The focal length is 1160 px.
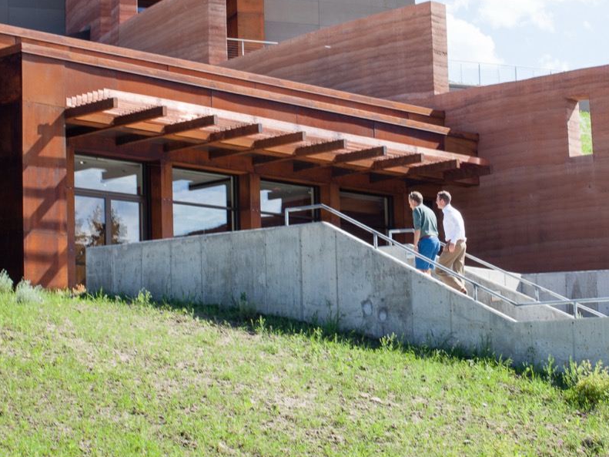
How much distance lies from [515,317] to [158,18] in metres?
18.6

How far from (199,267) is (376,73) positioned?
11401mm

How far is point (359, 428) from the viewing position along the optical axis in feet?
37.7

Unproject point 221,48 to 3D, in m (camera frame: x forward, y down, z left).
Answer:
(29.81, -4.59, 2.10)

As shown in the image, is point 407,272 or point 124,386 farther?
point 407,272

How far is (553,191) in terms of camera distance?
2421 cm

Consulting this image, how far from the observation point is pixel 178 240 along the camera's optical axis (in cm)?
1789

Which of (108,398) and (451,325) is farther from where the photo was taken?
(451,325)

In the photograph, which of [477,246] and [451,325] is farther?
[477,246]

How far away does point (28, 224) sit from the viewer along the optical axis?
60.6 ft

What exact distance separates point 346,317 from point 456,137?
10502mm

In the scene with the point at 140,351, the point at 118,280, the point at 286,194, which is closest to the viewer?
the point at 140,351

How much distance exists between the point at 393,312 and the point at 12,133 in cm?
712

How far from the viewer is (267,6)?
4130 centimetres

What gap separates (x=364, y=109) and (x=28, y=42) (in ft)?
24.6

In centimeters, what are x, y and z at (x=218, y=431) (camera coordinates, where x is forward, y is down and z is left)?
(1104, 191, 80)

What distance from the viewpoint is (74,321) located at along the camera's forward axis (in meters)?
14.2

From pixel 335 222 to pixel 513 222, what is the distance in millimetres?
3925

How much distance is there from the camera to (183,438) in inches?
425

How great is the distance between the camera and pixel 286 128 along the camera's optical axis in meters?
21.4

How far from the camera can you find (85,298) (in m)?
17.0

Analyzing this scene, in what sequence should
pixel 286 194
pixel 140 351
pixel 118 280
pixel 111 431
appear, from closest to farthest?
pixel 111 431 < pixel 140 351 < pixel 118 280 < pixel 286 194

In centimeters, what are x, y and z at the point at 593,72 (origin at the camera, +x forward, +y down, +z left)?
(2388, -330, -607)
